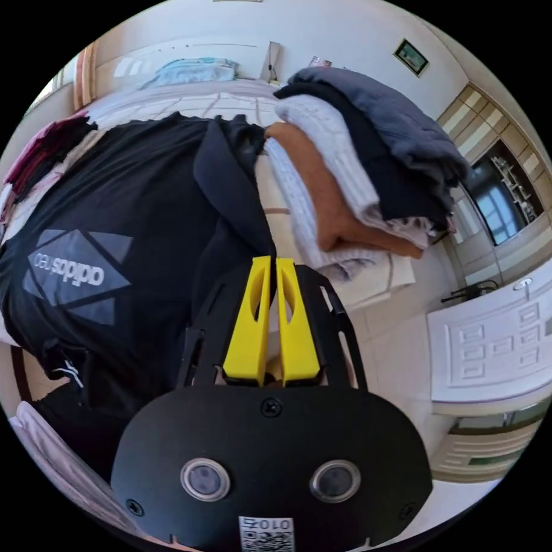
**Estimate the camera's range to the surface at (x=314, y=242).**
about 11.0 inches

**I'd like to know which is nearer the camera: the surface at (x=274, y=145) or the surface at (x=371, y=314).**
the surface at (x=274, y=145)

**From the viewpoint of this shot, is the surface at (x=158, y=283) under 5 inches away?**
no

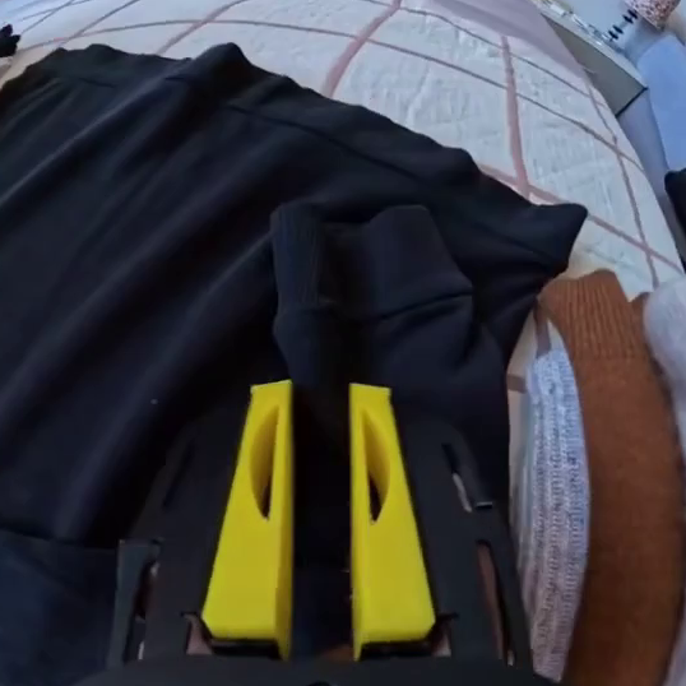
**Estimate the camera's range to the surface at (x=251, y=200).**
about 10.6 inches

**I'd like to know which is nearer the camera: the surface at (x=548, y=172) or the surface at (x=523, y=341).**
the surface at (x=523, y=341)

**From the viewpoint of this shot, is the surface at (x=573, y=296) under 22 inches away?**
yes

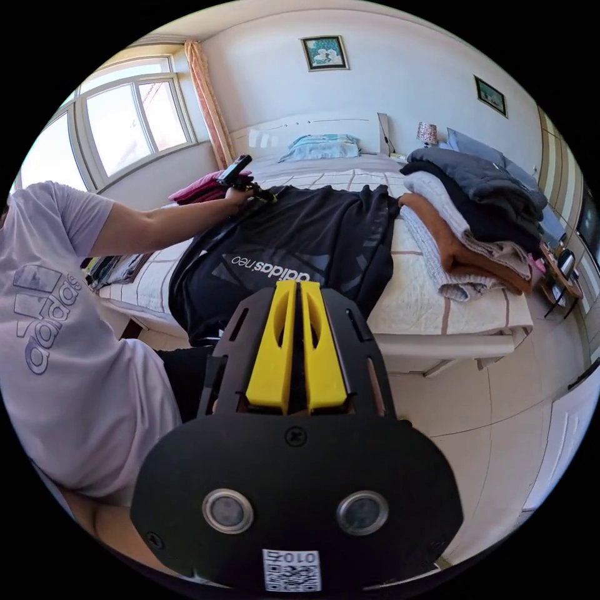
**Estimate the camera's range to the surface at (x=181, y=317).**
about 21.5 inches

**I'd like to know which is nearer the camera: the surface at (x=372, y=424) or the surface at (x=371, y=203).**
the surface at (x=372, y=424)

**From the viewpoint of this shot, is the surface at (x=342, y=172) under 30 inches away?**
no

